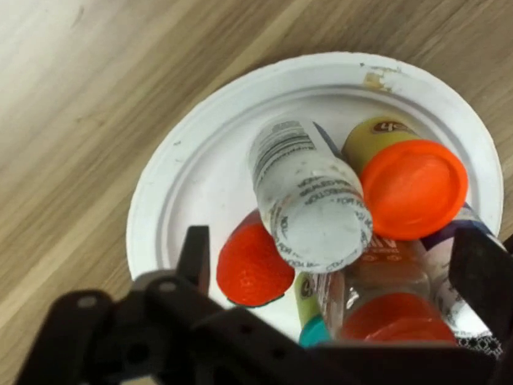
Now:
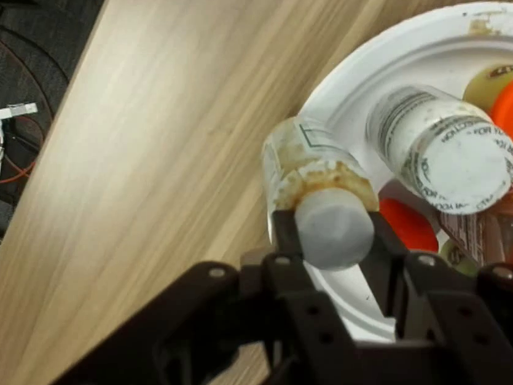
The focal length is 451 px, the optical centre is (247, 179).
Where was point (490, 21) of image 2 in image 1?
[384, 77]
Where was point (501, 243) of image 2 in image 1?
[342, 302]
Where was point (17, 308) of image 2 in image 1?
out of view
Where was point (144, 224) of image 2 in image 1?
out of view
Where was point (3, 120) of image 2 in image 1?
out of view
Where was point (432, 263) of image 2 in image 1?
on the gripper
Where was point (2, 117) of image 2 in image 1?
out of view
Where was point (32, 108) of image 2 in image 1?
out of view
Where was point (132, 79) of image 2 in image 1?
out of view
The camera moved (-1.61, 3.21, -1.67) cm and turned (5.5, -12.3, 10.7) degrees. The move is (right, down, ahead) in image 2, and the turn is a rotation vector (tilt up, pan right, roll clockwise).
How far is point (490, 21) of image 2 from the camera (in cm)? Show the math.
Match in image 1: (384, 77)
Lens distortion: small
Without the rotation = (384, 77) rotated by (-5.5, 12.3, -10.7) degrees = (475, 80)
Shift in y = 80 - 21 = 59 px
Pixels from centre = 80 - 179 = -99 px
Depth = (focal length * move down - pixels from centre * move ahead) / shift = (451 * 3.21 - (-99) * (-1.67)) / 59 = (1447.71 - 165.33) / 59 = 1282.38 / 59 = 21.7 cm
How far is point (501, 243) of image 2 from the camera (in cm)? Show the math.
Match in image 1: (342, 302)
Lens distortion: small
Without the rotation = (342, 302) rotated by (-5.5, 12.3, -10.7) degrees = (483, 330)
Shift in y = 330 - 243 = 87 px
Pixels from centre = 330 - 179 = 151 px
Depth = (focal length * move down - pixels from centre * move ahead) / shift = (451 * 3.21 - 151 * (-1.67)) / 87 = (1447.71 - (-252.17)) / 87 = 1699.88 / 87 = 19.5 cm
